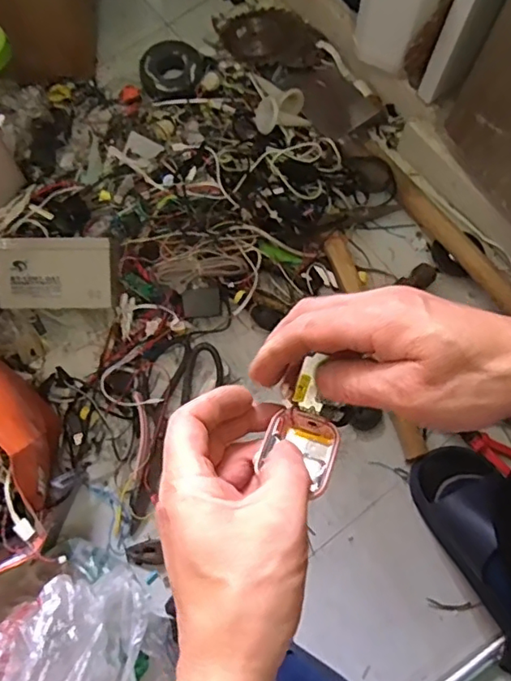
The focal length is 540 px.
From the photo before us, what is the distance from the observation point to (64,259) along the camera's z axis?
0.722 meters

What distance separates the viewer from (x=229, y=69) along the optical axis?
87.9 cm

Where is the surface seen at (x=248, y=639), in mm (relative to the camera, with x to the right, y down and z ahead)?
(-3, 125, 225)

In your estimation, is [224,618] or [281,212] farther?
[281,212]

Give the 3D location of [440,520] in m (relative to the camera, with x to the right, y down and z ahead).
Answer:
(0.229, 0.223, 0.666)

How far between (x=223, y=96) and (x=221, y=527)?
76.8 cm

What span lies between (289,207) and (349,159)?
0.116 m

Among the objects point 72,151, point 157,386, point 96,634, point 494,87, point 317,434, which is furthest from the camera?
point 72,151

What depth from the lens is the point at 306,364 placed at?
1.013ft

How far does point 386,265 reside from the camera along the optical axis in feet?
2.596

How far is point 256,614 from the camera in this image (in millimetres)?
226

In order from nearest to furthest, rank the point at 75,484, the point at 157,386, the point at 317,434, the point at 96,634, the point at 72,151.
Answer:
the point at 317,434
the point at 96,634
the point at 75,484
the point at 157,386
the point at 72,151

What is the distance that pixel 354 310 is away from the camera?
27.1 cm

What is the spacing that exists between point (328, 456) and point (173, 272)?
0.503m

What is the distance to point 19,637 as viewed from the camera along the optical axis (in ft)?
1.580

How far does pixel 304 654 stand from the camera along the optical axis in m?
0.658

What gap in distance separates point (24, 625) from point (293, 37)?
0.895 metres

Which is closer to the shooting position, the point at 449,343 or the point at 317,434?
the point at 449,343

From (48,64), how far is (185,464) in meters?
0.828

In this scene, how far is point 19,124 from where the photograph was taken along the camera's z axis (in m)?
0.850

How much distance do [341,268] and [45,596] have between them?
0.537 m

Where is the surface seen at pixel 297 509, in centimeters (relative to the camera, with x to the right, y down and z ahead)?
(1.9, 7.8, 25.0)
